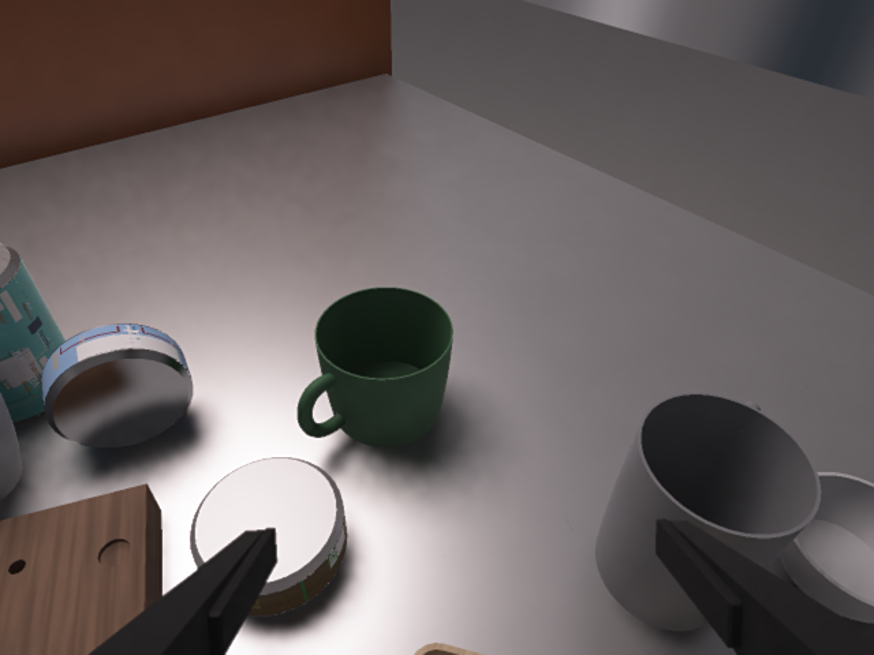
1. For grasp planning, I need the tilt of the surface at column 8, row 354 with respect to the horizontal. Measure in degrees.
90 degrees
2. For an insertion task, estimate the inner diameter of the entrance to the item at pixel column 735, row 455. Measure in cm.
7.9 centimetres
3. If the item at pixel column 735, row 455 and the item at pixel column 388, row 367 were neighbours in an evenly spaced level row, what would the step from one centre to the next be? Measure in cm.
21.1 centimetres
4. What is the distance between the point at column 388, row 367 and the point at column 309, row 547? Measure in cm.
17.2 centimetres
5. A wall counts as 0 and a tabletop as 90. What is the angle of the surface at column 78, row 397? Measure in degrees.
0 degrees
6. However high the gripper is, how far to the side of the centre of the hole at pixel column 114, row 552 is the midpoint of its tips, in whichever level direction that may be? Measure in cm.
19.3 centimetres
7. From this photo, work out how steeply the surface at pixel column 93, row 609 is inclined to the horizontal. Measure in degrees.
0 degrees
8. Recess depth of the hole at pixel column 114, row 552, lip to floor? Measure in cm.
0.3 centimetres
